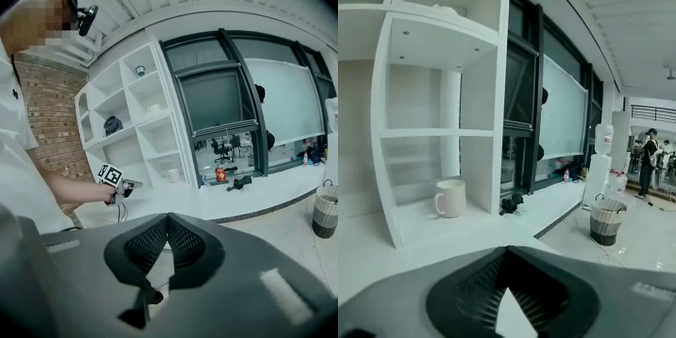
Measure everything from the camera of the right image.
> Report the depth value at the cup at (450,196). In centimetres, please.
roughly 37.3 centimetres
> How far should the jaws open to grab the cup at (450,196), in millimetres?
roughly 87 millimetres
